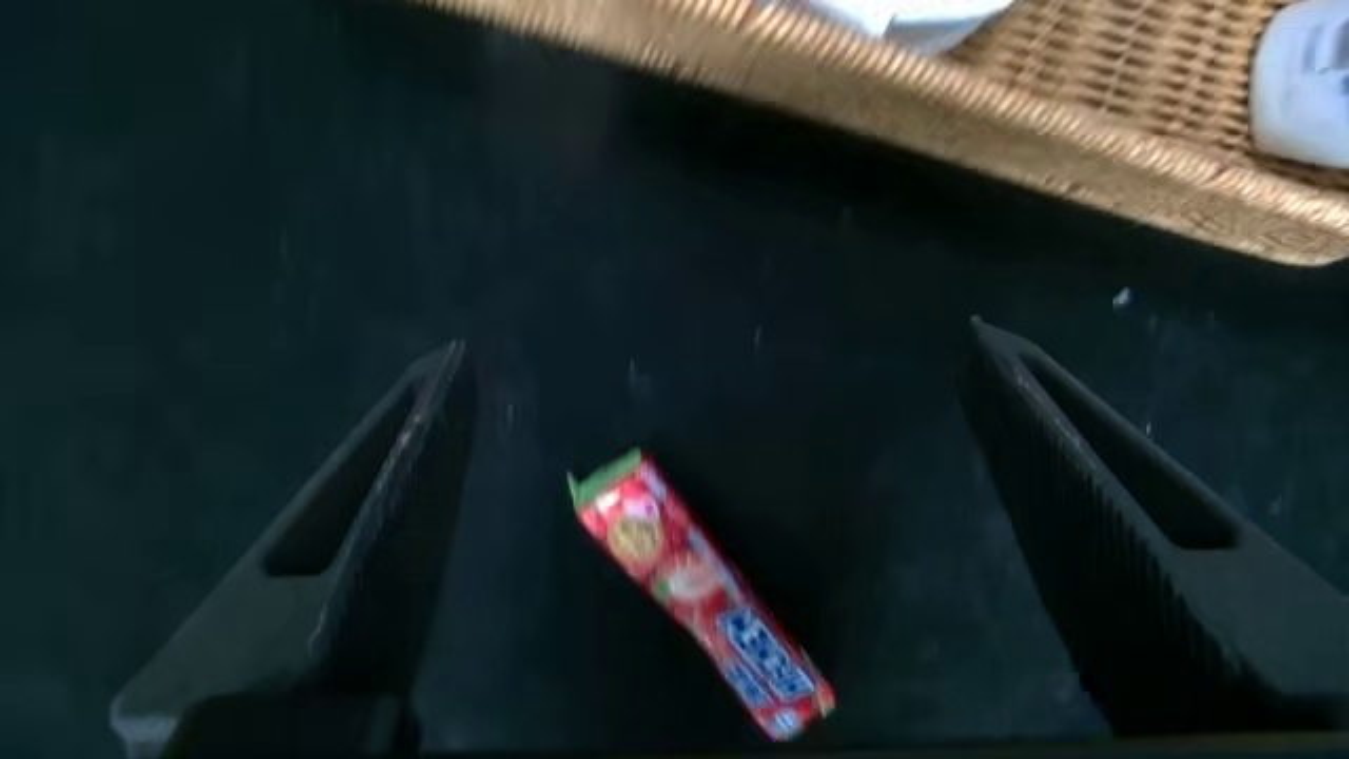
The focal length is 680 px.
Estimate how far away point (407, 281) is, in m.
0.22
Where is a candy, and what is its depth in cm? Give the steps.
Position in the image: (635, 515)
Endpoints: (675, 616), (734, 569)
Apparent span = sqrt((734 - 675)**2 + (616 - 569)**2) = 75 px
Real span ~ 2.6 cm
Distance from the camera = focal length * real span / apparent span = 680 * 2.6 / 75 = 23.6 cm
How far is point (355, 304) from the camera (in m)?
0.22
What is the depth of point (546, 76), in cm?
21.2
